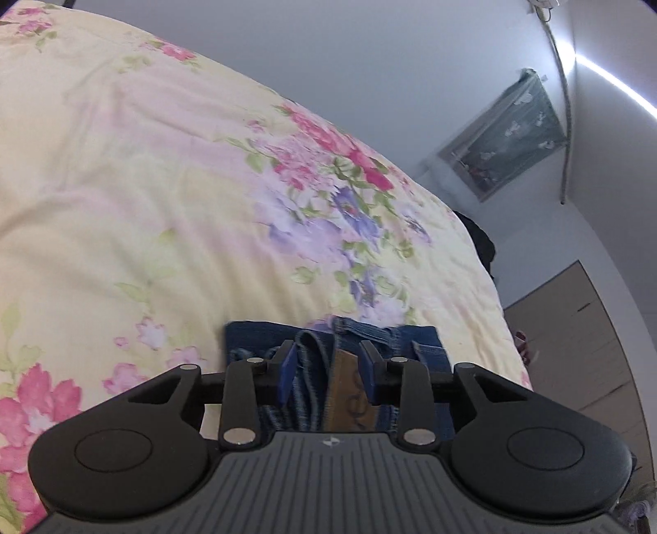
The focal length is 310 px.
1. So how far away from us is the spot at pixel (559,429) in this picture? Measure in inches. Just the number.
2.0
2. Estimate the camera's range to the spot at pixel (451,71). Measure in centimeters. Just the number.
148.0
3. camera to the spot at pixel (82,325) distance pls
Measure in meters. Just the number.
0.150
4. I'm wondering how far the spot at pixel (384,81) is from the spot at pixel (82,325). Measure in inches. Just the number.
72.6
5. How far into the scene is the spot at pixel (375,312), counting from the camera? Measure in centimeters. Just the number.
36.5
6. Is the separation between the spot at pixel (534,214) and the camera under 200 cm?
No.
